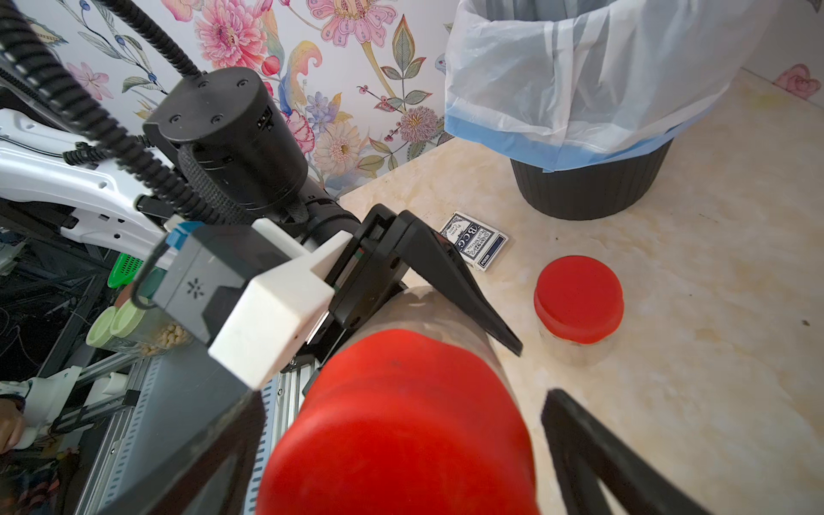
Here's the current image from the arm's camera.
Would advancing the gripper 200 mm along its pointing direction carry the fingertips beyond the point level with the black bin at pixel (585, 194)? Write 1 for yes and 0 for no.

0

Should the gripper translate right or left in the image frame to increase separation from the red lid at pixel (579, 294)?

left

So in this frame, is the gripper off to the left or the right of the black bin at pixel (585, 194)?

left

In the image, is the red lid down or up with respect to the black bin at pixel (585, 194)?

down

